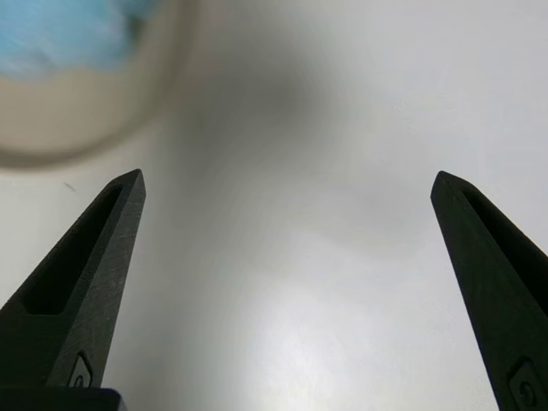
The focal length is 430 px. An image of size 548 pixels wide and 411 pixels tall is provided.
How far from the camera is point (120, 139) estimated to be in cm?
28.7

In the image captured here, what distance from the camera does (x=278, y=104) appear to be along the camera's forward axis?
0.972 ft

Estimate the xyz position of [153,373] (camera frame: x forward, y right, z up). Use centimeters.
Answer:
(29.0, -8.4, -11.6)

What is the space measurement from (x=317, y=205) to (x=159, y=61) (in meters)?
0.14

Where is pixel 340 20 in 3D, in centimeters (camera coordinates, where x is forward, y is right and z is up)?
(29.9, 4.6, 12.8)

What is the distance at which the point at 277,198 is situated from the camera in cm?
29.7

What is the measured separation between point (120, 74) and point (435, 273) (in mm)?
257

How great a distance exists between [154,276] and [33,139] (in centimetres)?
12.4

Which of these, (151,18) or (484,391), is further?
(484,391)

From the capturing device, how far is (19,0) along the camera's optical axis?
278 mm

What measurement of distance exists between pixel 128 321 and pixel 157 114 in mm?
143

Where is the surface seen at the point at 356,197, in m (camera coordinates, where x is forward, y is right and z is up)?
(0.301, 0.057, 0.005)

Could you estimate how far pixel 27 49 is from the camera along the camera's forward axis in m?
0.28

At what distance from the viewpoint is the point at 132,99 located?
0.29 meters

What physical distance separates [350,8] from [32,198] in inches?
10.03

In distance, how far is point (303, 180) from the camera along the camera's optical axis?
0.30 meters

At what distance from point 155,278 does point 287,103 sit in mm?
151

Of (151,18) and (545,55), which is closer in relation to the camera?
(151,18)

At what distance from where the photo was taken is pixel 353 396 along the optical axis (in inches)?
11.86

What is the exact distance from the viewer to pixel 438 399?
306mm
